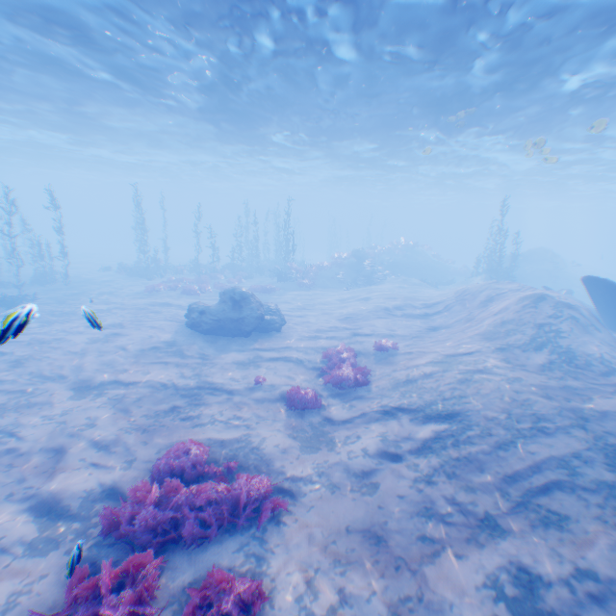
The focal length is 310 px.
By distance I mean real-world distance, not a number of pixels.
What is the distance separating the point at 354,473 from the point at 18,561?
6.12m

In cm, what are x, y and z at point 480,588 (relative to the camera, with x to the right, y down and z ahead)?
(254, 413, 454)

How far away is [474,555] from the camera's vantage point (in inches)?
193

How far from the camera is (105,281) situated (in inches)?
1087

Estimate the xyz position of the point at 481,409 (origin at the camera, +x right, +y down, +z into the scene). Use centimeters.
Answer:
(438, 256, 776)

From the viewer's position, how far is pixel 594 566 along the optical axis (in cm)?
433

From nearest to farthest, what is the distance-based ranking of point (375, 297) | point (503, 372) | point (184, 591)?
point (184, 591) → point (503, 372) → point (375, 297)

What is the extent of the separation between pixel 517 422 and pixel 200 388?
9.18m

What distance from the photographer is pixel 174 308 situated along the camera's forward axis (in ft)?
66.1

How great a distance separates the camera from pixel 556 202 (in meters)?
60.0

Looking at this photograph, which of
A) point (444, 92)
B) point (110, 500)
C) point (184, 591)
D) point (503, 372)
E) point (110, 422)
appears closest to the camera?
point (184, 591)

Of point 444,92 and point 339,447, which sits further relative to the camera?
point 444,92

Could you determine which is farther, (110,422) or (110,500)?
(110,422)

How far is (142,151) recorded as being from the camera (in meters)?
33.6

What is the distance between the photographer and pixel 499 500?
556cm

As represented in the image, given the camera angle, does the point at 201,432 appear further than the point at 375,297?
No

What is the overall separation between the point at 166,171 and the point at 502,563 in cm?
5420

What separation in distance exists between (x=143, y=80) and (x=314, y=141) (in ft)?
45.5

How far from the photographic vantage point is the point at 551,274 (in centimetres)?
3309

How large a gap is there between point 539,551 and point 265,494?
4686 mm

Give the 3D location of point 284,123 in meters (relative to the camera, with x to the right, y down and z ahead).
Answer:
(-1.70, -13.29, 22.20)

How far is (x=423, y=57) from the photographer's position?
13.0 m

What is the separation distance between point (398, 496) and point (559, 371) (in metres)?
6.68
